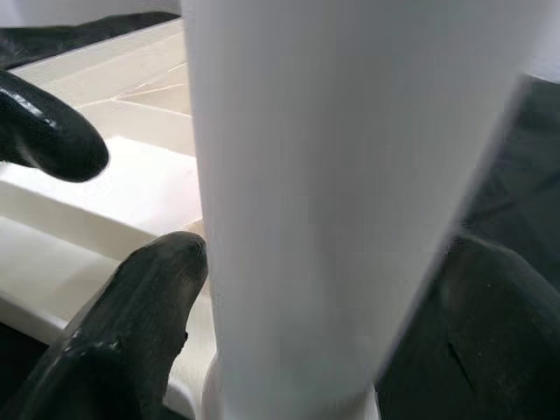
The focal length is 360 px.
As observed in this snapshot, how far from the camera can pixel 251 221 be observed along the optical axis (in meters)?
0.063

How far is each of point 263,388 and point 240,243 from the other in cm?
3.4

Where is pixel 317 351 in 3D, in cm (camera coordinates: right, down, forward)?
(0.7, 2.8, 6.9)

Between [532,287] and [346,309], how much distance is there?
3.4 cm

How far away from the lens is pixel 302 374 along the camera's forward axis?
7.2 centimetres

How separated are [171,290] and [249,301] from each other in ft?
0.051

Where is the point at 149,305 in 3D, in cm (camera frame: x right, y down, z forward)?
(-2.3, 1.8, 6.3)

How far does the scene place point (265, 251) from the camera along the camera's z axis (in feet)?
0.208

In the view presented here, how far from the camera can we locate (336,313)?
65mm

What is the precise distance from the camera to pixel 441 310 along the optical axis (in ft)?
0.255

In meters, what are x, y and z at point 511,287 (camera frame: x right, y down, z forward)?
(0.044, 0.015, 0.066)

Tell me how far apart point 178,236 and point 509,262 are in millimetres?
70

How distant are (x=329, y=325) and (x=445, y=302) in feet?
0.098

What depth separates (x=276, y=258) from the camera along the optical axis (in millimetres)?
62

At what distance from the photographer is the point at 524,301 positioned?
0.064 m

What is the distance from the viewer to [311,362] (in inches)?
2.77

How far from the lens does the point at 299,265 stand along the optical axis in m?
0.061

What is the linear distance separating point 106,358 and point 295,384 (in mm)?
38
